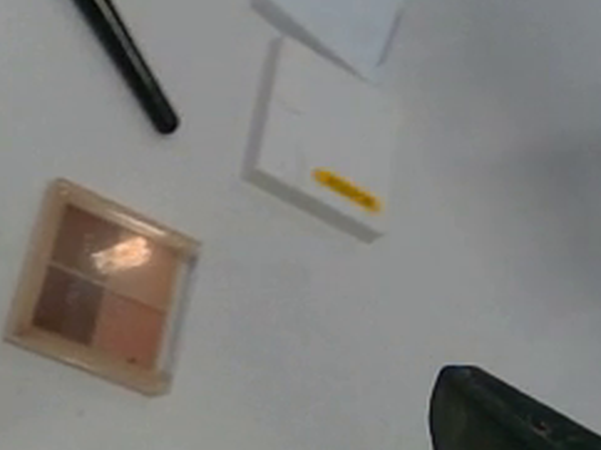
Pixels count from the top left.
Panning which way, left or right, would be sensible if you want the square pink-brown palette centred in the shot?

left

To push the square pink-brown palette off the nearer of the photo's left and right edges, which side of it do I poke, left or right?

right

